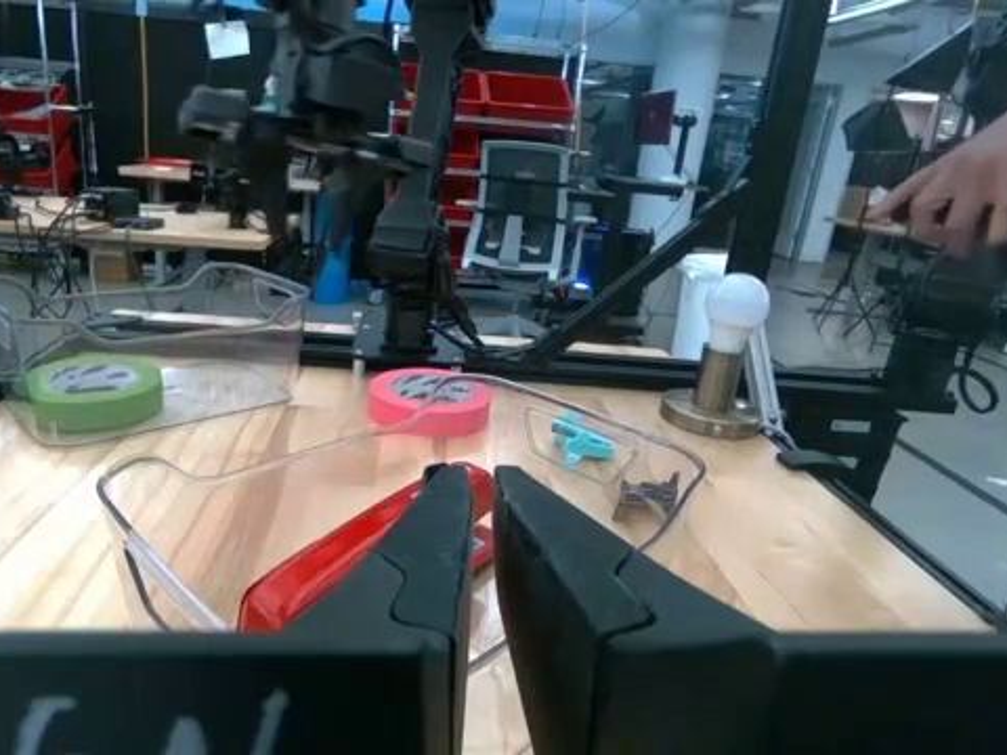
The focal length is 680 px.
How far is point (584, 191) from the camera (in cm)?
344.4
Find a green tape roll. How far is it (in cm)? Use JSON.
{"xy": [93, 391], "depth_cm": 54.8}
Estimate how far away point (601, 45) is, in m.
4.012
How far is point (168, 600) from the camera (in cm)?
37.3
